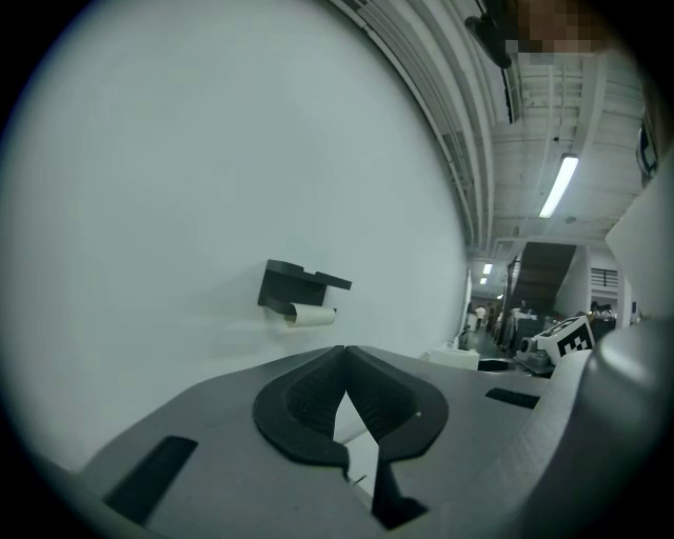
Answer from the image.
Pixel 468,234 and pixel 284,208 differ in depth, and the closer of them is pixel 284,208.
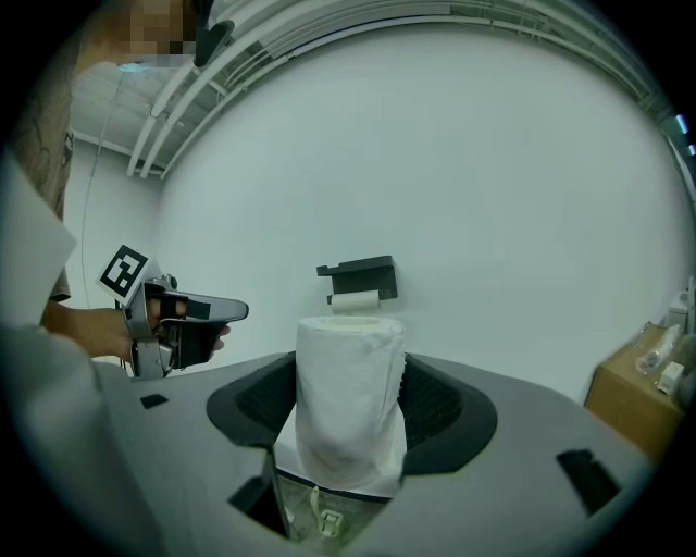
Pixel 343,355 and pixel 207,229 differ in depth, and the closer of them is pixel 343,355.
